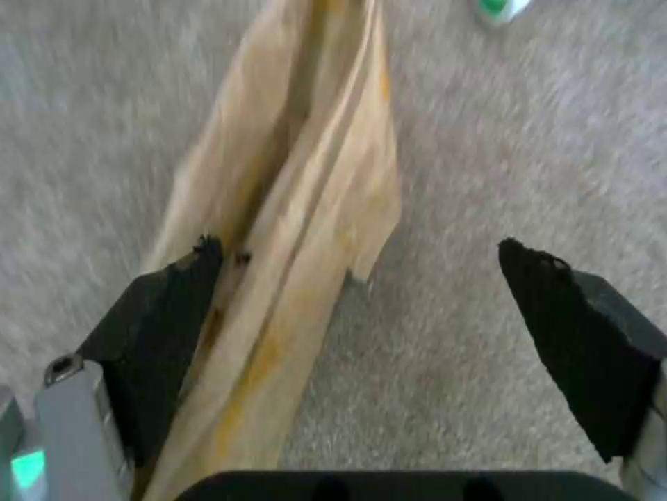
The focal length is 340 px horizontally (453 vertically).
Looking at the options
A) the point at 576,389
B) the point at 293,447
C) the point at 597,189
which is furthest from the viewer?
the point at 597,189

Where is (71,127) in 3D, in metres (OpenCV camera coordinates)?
(-0.134, -0.047, 0.172)

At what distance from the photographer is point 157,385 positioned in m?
0.085

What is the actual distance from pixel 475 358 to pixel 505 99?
0.107 meters

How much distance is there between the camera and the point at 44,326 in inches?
6.15

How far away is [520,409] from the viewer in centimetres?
16.5

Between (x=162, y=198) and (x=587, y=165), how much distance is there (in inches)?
8.89

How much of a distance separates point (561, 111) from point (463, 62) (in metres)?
0.059

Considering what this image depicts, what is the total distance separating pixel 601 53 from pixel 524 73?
49 mm

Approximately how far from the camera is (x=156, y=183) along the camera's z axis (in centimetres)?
17.0

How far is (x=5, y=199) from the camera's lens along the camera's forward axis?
165 millimetres

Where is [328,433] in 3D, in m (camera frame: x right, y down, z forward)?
(-0.003, 0.063, 0.156)

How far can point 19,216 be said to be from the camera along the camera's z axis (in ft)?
0.539

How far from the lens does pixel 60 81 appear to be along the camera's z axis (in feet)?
0.570

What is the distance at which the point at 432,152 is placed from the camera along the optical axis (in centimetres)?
17.8

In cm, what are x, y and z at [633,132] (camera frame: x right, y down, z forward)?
(16.9, -5.0, 19.0)

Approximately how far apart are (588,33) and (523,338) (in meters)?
0.140

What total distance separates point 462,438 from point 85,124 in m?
0.221

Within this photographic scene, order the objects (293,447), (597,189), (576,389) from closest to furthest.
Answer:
(576,389) < (293,447) < (597,189)

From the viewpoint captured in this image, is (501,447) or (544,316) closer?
(544,316)

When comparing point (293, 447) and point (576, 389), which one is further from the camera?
point (293, 447)

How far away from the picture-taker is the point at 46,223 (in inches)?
6.49

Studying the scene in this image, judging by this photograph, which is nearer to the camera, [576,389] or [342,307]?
[576,389]
